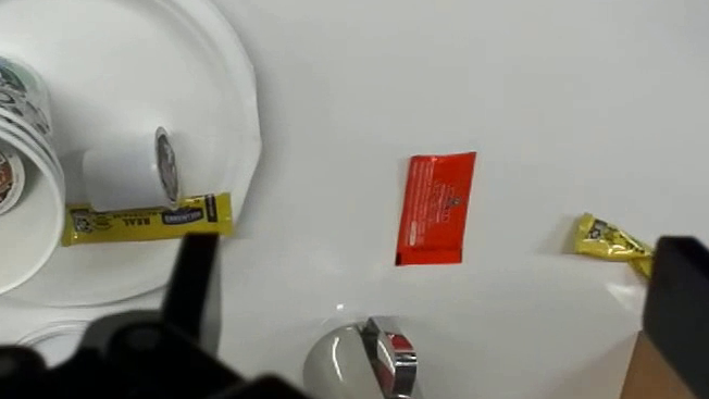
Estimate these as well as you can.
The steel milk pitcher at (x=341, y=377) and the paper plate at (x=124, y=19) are 26.7 cm apart.
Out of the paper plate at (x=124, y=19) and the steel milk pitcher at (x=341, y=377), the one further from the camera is the steel milk pitcher.
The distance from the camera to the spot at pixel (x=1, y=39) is 42.9 cm.
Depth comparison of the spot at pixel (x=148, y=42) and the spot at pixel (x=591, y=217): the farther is the spot at pixel (x=591, y=217).
